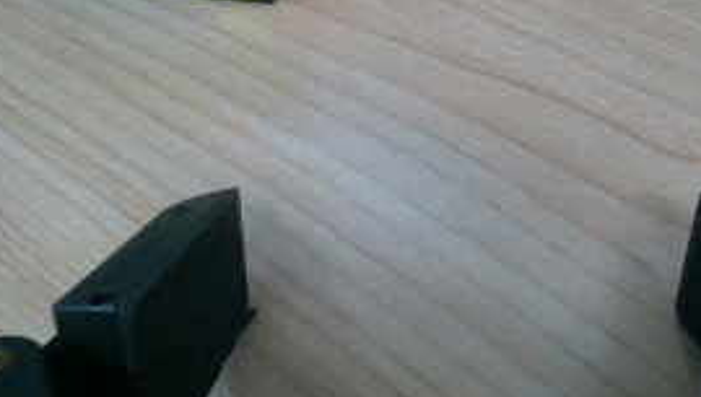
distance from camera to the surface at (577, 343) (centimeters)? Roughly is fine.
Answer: Around 10 centimeters
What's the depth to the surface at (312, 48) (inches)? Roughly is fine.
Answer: Around 5 inches
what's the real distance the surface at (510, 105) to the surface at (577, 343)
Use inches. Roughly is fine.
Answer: Around 2 inches
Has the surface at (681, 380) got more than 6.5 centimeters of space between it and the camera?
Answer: Yes
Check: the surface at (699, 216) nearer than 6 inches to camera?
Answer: Yes
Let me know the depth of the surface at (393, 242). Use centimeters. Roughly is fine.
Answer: Around 11 centimeters
